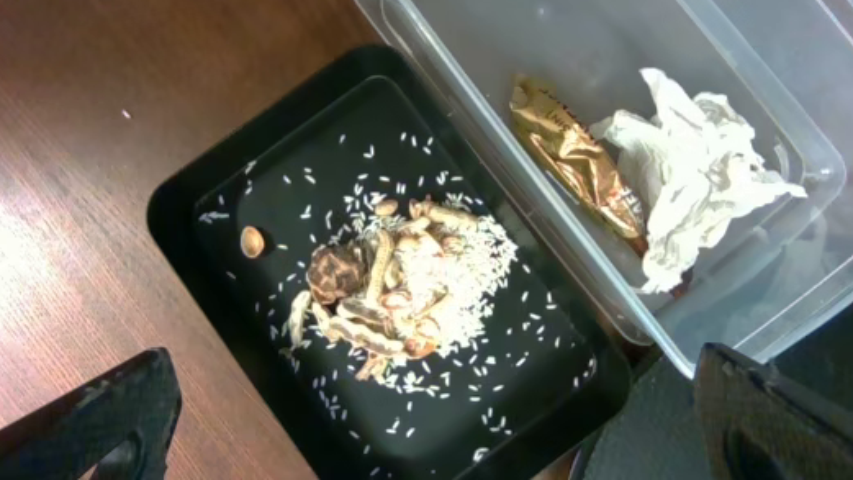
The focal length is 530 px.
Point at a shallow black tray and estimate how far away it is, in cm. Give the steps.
Location: (349, 112)
Endpoints: (259, 391), (514, 211)
Size in pixels = √((514 - 259)² + (391 - 211)²) = 312 px
Real size ≈ 19.9 cm
Depth = focal length × real size / size in pixels = 530 × 19.9 / 312 = 33.8 cm
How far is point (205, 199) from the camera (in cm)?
35.7
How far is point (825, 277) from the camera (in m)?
0.268
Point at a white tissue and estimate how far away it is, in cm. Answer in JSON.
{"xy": [703, 182], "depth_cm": 31.2}
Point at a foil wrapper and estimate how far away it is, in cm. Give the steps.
Location: (560, 144)
Endpoints: (514, 88), (646, 246)
Size in pixels = √((646 - 514)² + (246 - 88)²) = 206 px
Real size ≈ 12.7 cm
Depth = focal length × real size / size in pixels = 530 × 12.7 / 206 = 32.7 cm
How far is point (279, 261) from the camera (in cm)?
35.5
